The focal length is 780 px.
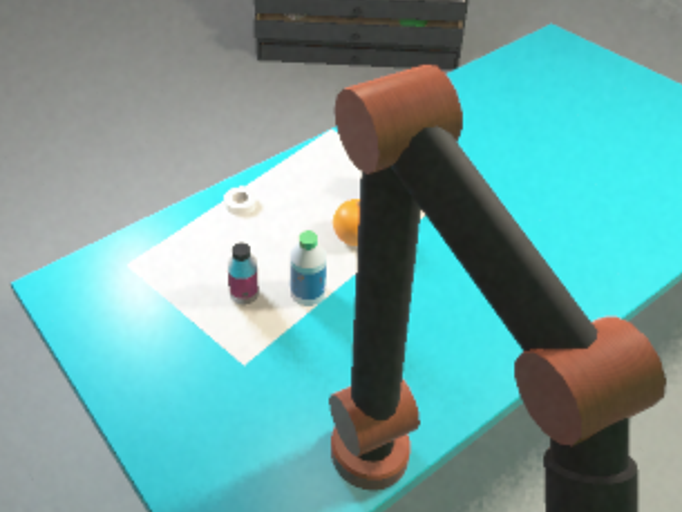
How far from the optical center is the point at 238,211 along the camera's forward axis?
4.650 feet

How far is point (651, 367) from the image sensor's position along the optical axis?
676 millimetres

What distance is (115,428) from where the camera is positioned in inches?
43.95

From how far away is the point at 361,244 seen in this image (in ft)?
2.66

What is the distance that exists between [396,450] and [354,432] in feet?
0.36

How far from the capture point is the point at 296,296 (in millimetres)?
1279

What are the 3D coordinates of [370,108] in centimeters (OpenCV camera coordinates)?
(2.4, -12.6, 66.4)

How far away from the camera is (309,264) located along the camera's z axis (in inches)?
48.06

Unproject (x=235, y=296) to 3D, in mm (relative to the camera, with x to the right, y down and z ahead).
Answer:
(-173, 65, 1270)

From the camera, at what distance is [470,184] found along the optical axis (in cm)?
68.3

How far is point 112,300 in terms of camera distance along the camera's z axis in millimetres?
1275

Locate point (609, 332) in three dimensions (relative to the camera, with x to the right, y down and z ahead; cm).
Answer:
(21.9, 6.0, 68.7)

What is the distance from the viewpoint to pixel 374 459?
106.1cm
